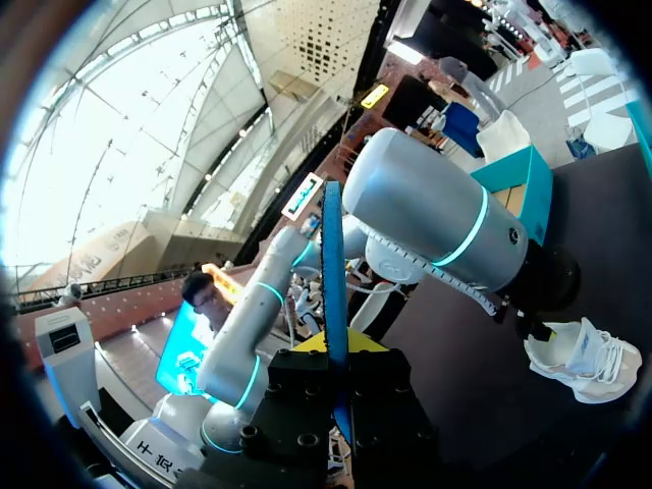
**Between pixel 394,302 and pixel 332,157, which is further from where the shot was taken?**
Pixel 332,157.

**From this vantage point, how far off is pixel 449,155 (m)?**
3.84 meters.

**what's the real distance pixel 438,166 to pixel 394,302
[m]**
1.46 meters.

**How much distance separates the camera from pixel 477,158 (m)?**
2.60 meters.

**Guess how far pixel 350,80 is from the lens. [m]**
4.78 meters.

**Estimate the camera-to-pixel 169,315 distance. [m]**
2.56 meters.

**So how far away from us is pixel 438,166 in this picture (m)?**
0.16 meters.

